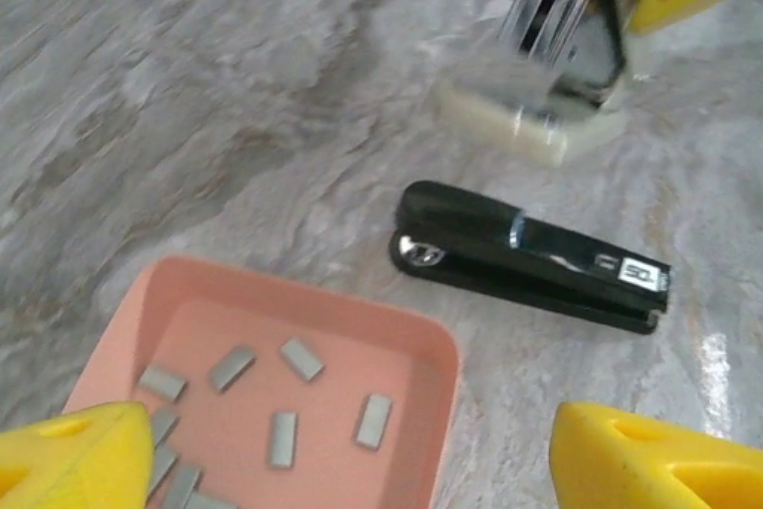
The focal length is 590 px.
**Suppose a hand passes sideways just in front of the lens, blocking the staples earlier than the black stapler. From which side, left or right, did it enter?**
left

**If you extend the line from the black stapler through the staples beyond the staples, does it keep heading left or right horizontally?**
left

